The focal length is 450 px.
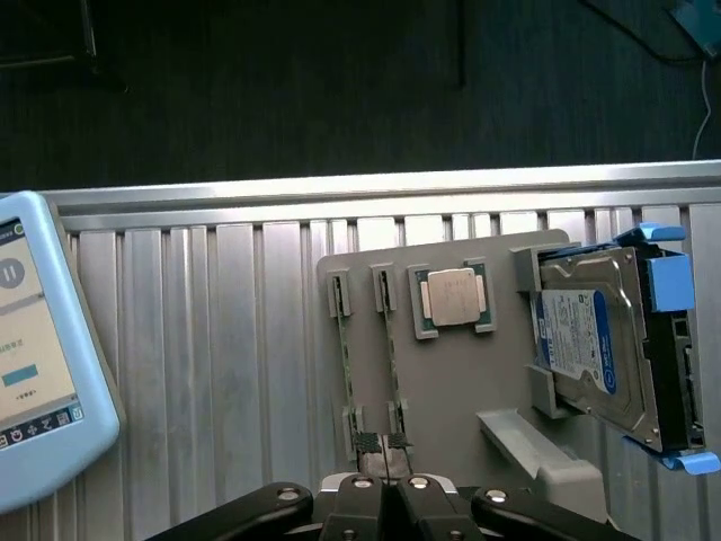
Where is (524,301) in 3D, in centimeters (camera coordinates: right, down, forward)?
(13.4, 2.1, 36.1)

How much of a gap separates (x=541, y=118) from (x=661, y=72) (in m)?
0.38

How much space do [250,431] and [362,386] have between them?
0.328 feet

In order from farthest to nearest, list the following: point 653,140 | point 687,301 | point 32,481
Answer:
point 653,140 > point 32,481 > point 687,301

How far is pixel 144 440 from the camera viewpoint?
368mm

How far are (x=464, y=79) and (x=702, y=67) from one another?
0.69 m

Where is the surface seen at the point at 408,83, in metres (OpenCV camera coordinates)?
(0.138, -0.544, 1.255)

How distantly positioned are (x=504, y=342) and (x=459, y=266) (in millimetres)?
71

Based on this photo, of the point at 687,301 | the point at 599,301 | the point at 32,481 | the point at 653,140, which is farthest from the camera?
the point at 653,140

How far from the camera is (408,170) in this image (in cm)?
124.4

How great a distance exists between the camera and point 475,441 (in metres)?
0.36

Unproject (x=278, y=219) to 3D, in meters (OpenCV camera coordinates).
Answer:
(-0.068, -0.047, 0.373)

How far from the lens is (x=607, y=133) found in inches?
49.16

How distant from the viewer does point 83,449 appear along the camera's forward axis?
1.077 feet

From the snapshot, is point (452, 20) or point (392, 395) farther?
point (452, 20)

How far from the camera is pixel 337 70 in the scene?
4.126 feet

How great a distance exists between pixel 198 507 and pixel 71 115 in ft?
4.27

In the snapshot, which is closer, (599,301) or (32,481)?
(599,301)

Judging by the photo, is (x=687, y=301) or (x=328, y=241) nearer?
(x=687, y=301)

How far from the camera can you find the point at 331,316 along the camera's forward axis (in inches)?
13.43

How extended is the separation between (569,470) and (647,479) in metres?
0.20

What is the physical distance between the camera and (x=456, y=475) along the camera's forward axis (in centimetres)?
35.5

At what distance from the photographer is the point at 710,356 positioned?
365mm
